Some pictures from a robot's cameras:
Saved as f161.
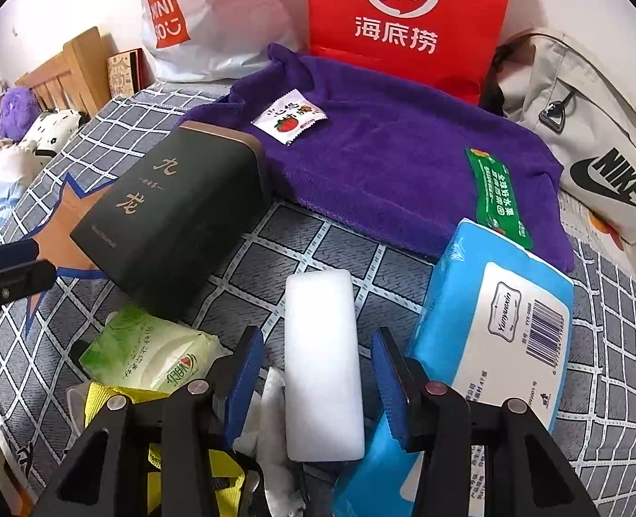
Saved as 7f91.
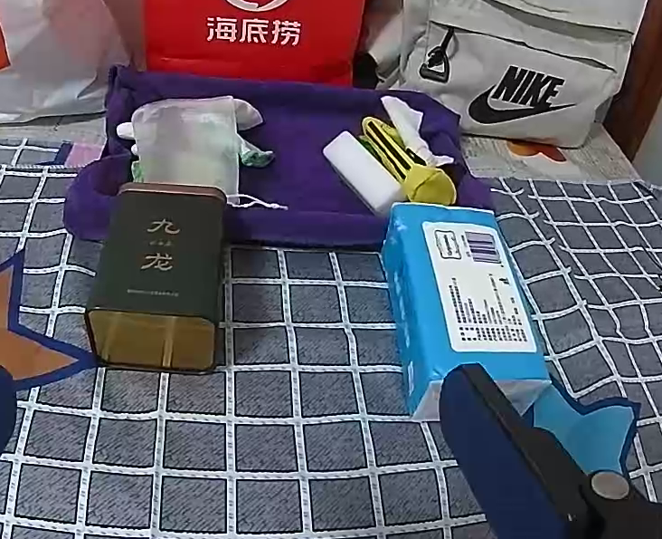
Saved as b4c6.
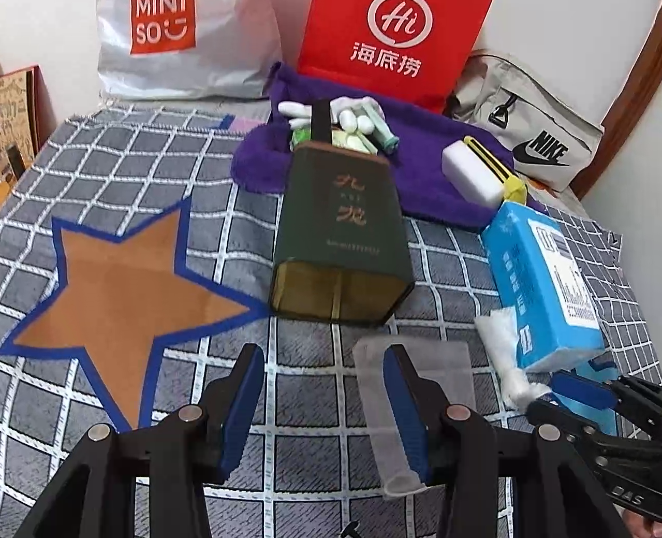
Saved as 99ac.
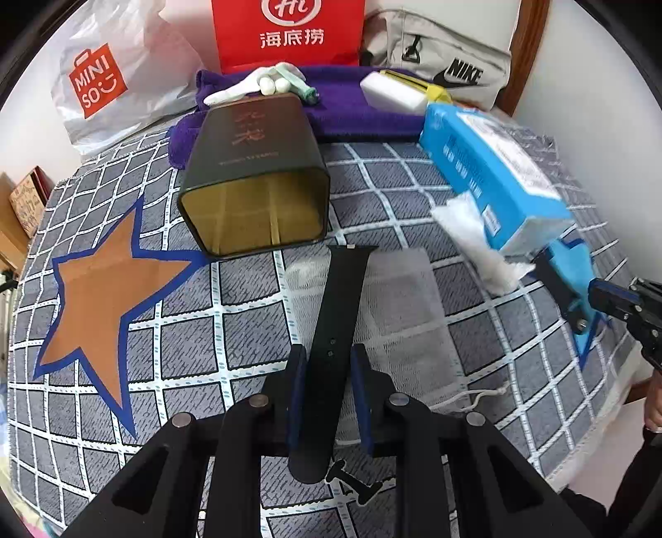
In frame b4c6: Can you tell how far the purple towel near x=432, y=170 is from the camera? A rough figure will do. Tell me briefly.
Roughly 367 mm.
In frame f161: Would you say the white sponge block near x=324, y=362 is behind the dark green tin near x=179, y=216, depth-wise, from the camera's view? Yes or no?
no
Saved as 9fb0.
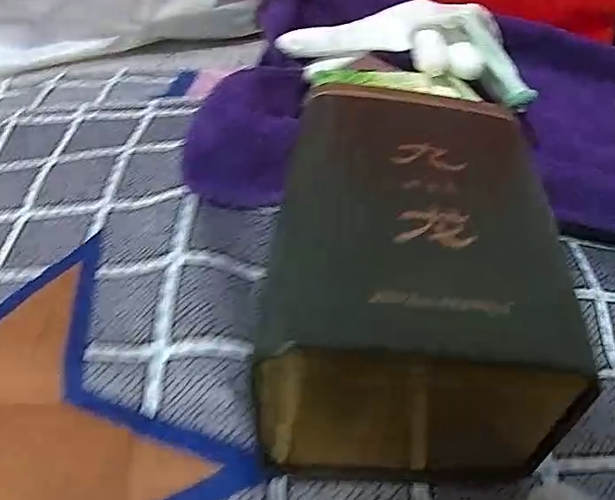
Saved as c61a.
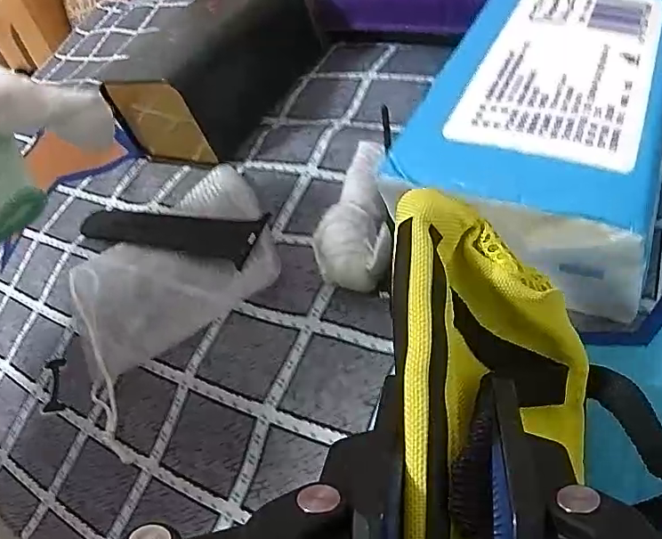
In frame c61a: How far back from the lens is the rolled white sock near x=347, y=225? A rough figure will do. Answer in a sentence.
It's roughly 215 mm from the lens.
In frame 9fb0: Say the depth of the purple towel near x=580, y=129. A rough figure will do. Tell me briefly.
Somewhere near 307 mm.
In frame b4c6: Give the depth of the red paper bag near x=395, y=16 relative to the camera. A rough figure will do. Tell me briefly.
Close to 305 mm.
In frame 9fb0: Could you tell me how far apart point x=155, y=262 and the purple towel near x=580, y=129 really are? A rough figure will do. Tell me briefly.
About 259 mm apart.
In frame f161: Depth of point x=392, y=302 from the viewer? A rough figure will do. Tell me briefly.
Roughly 173 mm from the viewpoint.
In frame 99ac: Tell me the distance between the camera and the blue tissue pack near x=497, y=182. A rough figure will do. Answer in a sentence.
The depth is 143 mm.
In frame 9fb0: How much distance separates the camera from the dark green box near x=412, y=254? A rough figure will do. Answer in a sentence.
It's 125 mm away.
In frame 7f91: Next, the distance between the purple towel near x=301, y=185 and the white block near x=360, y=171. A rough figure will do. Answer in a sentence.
The distance is about 68 mm.
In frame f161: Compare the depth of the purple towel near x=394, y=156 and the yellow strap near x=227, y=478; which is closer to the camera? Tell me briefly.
The yellow strap, it seems.
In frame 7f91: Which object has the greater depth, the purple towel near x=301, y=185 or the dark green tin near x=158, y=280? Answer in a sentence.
My answer is the purple towel.
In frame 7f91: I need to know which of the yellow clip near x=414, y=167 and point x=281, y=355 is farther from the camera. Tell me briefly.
the yellow clip near x=414, y=167
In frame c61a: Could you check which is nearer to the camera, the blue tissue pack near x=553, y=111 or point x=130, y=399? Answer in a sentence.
The blue tissue pack near x=553, y=111 is nearer.
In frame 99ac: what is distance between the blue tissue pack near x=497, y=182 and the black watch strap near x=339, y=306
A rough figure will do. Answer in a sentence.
I get 146 mm.
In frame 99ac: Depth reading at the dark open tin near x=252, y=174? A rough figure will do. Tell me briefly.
108 mm.
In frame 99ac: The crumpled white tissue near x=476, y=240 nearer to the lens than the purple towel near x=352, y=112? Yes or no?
yes
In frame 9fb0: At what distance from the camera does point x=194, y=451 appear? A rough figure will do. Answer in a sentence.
Point x=194, y=451 sits about 150 mm away.
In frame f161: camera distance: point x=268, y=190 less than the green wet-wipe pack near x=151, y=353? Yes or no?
no
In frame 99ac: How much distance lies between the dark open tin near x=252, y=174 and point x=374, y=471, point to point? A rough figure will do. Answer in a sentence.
My estimate is 158 mm.
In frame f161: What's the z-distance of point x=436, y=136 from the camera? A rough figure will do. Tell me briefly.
Looks like 262 mm.
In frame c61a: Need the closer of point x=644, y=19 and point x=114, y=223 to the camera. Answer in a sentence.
It looks like point x=644, y=19 is nearer.
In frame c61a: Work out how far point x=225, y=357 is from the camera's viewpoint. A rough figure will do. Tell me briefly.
221 mm.
